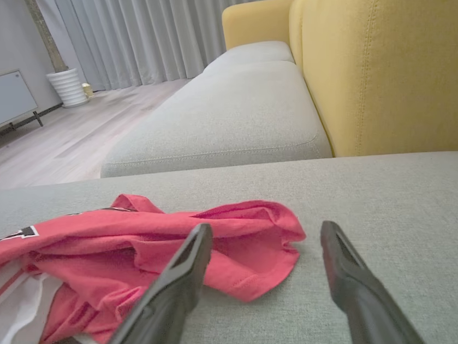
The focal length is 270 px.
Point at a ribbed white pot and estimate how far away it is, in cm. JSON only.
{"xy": [68, 86], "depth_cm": 289.3}
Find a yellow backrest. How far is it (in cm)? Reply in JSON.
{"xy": [420, 68], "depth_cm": 42.8}
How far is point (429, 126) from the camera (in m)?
0.480
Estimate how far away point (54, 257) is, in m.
0.201
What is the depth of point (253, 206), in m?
0.248
